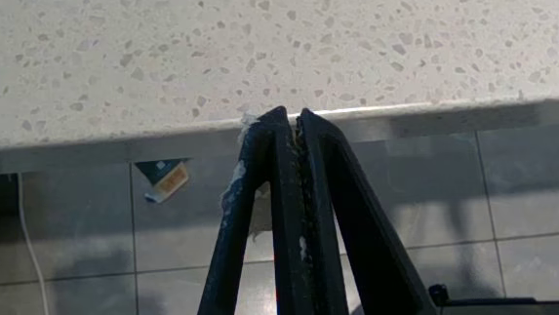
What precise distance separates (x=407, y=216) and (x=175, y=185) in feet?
1.30

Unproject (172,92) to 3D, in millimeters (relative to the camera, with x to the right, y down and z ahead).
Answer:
(-42, -25, 240)

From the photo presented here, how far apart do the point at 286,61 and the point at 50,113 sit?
0.09 m

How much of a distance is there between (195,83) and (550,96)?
13.5 centimetres

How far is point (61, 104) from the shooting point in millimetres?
237

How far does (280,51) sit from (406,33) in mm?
50

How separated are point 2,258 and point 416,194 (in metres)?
0.71

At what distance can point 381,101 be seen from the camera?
0.801 ft

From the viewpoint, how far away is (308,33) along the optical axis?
249 mm

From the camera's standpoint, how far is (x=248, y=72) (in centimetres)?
24.4

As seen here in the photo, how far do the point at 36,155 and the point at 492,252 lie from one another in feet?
3.17

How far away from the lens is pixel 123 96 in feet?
0.78

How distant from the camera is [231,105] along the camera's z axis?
240mm

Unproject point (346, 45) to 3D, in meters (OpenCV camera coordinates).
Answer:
(0.025, -0.044, 0.249)

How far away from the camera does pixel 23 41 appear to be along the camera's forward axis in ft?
0.79

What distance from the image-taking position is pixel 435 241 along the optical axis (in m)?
1.08

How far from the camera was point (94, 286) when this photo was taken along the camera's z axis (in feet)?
3.39

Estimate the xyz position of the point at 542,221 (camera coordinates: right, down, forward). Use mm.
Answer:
(442, 109, 1102)
